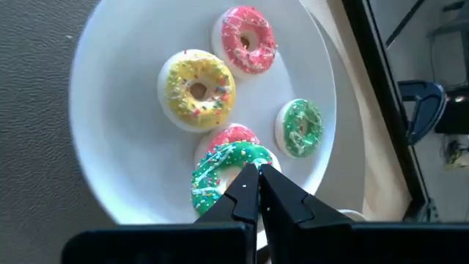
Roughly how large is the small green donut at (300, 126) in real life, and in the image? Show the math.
Actual span: about 4.7 cm
Opposite edges: (296, 99), (300, 157)
Apparent span = sqrt((300 - 296)^2 + (157 - 99)^2) = 58 px
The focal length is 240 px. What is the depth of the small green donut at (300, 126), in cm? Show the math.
Distance from the camera = focal length * actual span / apparent span = 240 * 4.7 / 58 = 19.4 cm
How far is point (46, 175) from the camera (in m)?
0.118
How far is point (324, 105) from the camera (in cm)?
21.1
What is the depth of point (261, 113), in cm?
19.0
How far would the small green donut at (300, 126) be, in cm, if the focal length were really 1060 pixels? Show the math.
Distance from the camera = focal length * actual span / apparent span = 1060 * 4.7 / 58 = 85.9 cm
